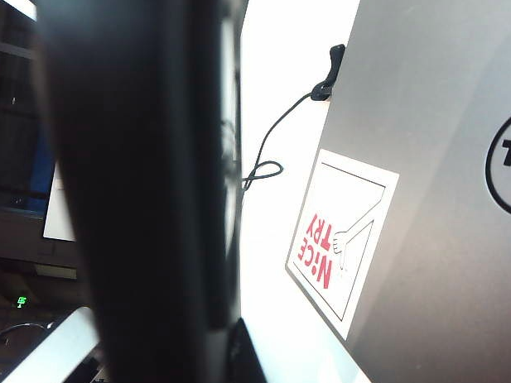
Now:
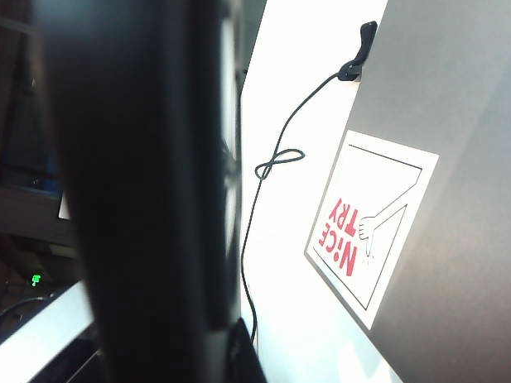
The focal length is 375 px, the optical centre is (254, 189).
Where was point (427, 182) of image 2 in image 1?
[390, 199]
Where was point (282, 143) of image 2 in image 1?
[263, 156]
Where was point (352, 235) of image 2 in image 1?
[327, 249]
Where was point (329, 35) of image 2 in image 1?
[302, 55]
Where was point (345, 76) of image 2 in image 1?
[317, 96]
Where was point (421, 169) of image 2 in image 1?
[384, 187]
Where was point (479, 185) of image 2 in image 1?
[434, 202]
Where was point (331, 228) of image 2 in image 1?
[309, 243]
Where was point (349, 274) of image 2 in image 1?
[325, 287]
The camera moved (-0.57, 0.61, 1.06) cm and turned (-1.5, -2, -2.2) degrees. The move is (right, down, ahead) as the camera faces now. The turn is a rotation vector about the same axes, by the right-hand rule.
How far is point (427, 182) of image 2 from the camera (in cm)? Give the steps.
Match in image 1: (390, 199)
Lens distortion: small
Without the rotation = (390, 199) rotated by (1.5, 2, 2.2) degrees = (405, 195)
Disparity in x = 405 - 427 = -22 px
Pixels from centre = 405 - 254 = 151 px
Depth = (focal length * move right - pixels from centre * move ahead) / disparity = (375 * (-0.57) - 151 * 1.06) / (-22) = (-213.75 - 160.06) / (-22) = -373.81 / (-22) = 17.0 cm
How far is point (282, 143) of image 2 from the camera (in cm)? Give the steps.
Match in image 1: (263, 156)
Lens distortion: small
Without the rotation = (263, 156) rotated by (1.5, 2, 2.2) degrees = (278, 147)
Disparity in x = 278 - 282 = -4 px, too small to triangulate
Depth ≈ 45.0 cm
